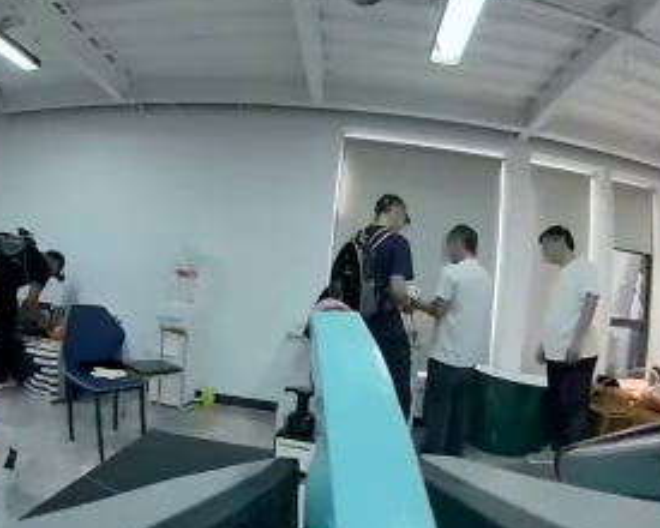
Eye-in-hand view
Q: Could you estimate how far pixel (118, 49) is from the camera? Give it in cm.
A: 274.7
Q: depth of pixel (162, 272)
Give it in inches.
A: 126.8
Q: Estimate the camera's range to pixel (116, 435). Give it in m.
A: 2.062
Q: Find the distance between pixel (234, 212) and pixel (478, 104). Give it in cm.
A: 246.9
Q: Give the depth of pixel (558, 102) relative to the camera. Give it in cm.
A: 249.9
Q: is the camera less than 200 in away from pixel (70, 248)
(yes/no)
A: yes
